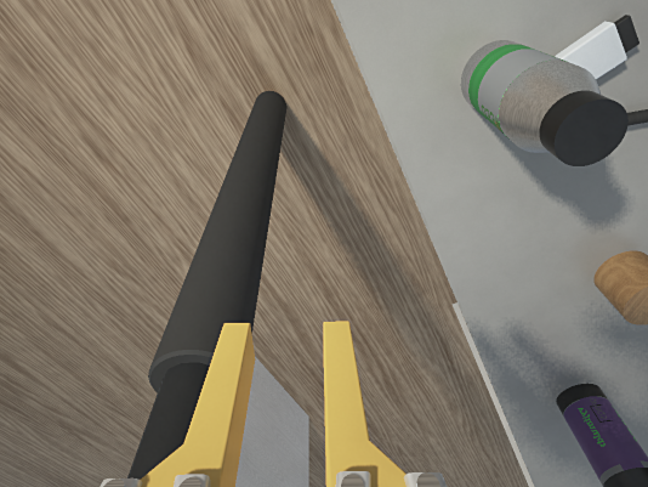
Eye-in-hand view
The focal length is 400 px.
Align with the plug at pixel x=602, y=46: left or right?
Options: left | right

right

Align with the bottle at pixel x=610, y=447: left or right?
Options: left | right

right

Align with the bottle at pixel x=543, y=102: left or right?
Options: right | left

right

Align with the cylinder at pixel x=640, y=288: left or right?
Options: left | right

right

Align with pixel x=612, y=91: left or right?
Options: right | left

right

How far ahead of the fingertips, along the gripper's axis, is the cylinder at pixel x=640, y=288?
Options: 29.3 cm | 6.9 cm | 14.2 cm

14.2 cm

